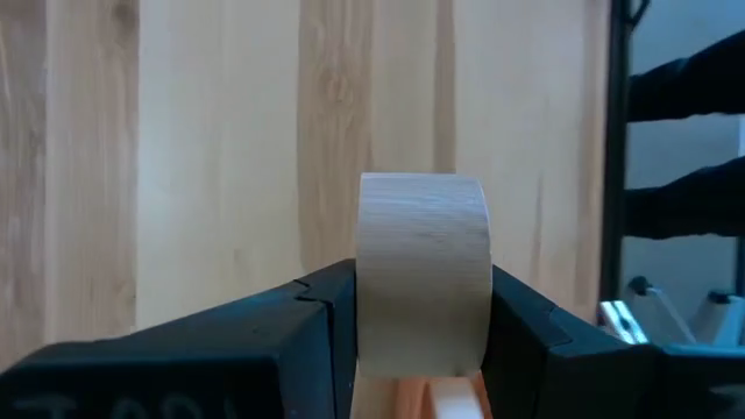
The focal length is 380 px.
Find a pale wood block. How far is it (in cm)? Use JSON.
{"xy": [421, 274], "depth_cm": 8.4}
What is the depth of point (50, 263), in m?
0.203
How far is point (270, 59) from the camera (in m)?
0.229
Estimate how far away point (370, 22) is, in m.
0.244
